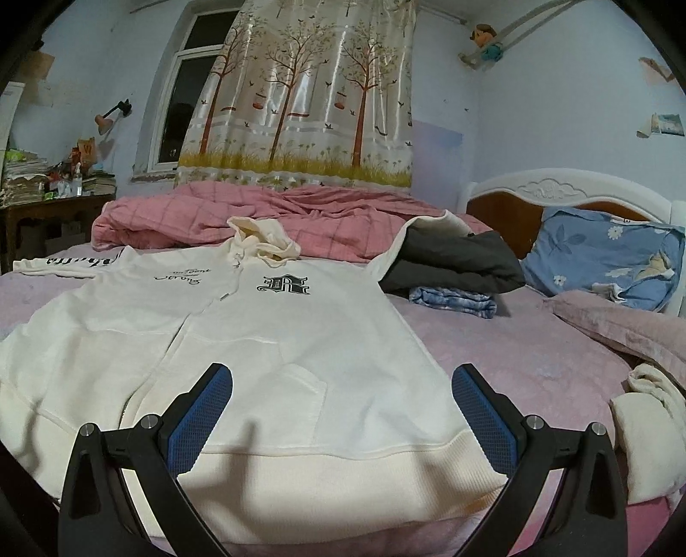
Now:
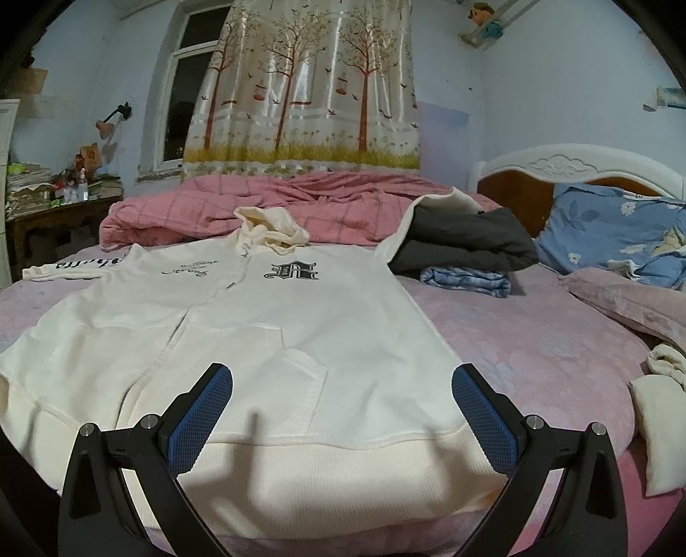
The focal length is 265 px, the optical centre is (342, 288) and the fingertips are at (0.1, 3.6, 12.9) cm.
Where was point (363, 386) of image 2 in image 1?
[361, 401]
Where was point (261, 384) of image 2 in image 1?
[259, 397]
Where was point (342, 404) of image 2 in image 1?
[341, 417]
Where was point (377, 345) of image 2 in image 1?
[371, 362]
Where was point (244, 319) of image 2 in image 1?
[240, 332]
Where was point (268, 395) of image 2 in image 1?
[266, 407]
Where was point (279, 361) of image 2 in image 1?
[278, 375]
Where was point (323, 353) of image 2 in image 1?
[321, 369]
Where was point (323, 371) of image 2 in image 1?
[324, 386]
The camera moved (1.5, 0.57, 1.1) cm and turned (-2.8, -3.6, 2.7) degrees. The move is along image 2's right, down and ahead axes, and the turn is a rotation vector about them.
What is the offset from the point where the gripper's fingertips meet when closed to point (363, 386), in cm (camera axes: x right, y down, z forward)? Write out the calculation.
Match in image 1: (361, 401)
Lens distortion: small
With the camera's turn undone = (361, 401) rotated by (2.8, 3.6, -2.7) degrees = (382, 385)
Shift in x = 382 - 363 = 19 px
Pixels from centre = 382 - 342 = 40 px
Depth = (focal length * move right - pixels from centre * move ahead) / shift = (265 * 1.5 - 40 * 1.1) / 19 = (397.5 - 44) / 19 = 353.5 / 19 = 18.6 cm
Right of the camera: about 1.6 cm
Down from the camera: about 7.2 cm
From the fingertips = (right, down, depth) - fingertips = (1.6, 7.2, 18.6) - (0.1, 3.6, 12.9) = (1.5, 3.6, 5.7) cm
Is that point where the fingertips would close? no
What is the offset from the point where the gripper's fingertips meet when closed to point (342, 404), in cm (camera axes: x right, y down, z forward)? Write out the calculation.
Match in image 1: (341, 417)
Lens distortion: small
With the camera's turn undone = (341, 417) rotated by (2.8, 3.6, -2.7) degrees = (363, 401)
Shift in x = 363 - 342 = 21 px
Pixels from centre = 363 - 342 = 21 px
Depth = (focal length * move right - pixels from centre * move ahead) / shift = (265 * 1.5 - 21 * 1.1) / 21 = (397.5 - 23.1) / 21 = 374.4 / 21 = 17.8 cm
Right of the camera: about 0.0 cm
Down from the camera: about 8.4 cm
From the fingertips = (right, down, depth) - fingertips = (0.0, 8.4, 17.8) - (0.1, 3.6, 12.9) = (-0.1, 4.8, 4.9) cm
Is that point where the fingertips would close? no
